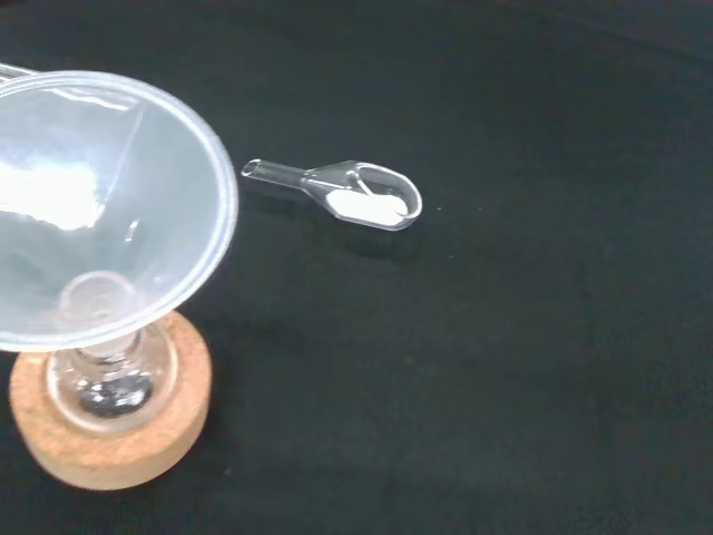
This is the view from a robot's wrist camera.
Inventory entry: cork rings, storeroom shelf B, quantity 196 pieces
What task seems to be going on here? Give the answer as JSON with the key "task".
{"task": "transferring a white solid into a glass vessel through a funnel"}
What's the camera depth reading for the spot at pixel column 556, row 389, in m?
About 0.370 meters
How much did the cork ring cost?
Can't tell from the photo.
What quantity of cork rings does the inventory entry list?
The entry lists 196 pieces.
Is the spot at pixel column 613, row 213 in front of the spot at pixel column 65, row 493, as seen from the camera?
No
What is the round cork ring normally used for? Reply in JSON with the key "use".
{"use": "holding a round-bottomed flask upright and steady"}
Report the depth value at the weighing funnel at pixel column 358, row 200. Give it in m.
About 0.407 meters
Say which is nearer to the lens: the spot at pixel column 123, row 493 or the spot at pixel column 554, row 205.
The spot at pixel column 123, row 493
